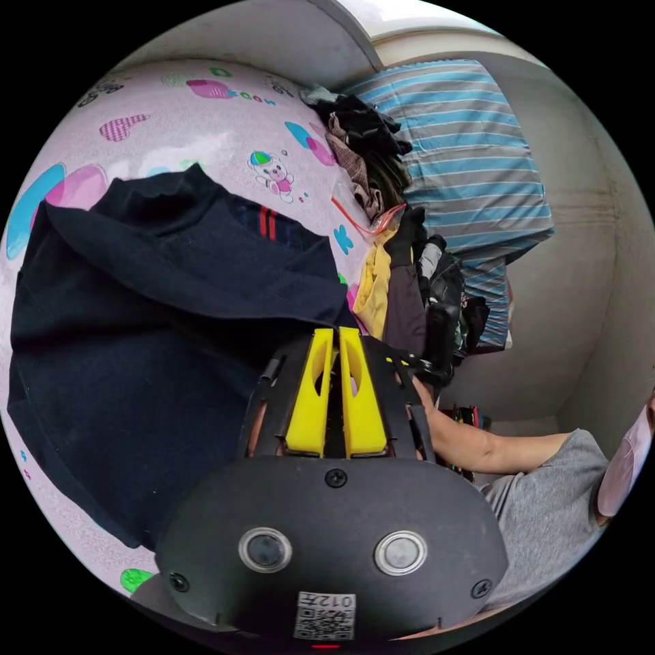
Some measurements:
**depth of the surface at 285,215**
37.6cm

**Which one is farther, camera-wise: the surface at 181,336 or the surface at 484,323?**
the surface at 484,323

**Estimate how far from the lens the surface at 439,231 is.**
111.8cm

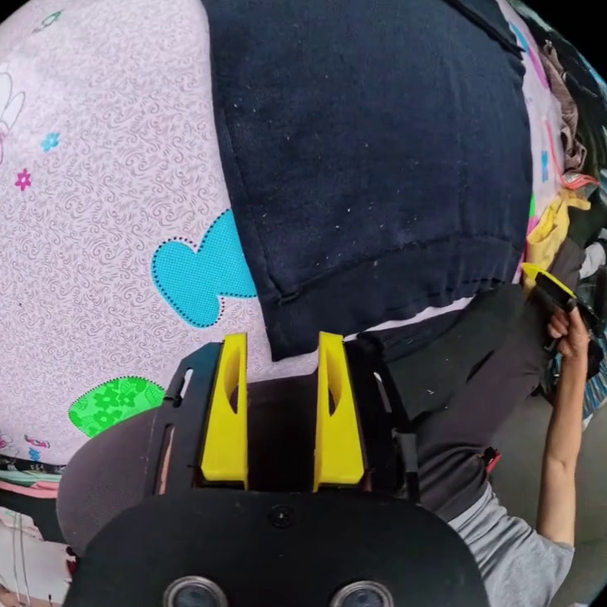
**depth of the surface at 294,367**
32.5cm

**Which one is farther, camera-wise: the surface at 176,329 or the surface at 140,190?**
the surface at 176,329

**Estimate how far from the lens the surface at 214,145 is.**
17.4cm

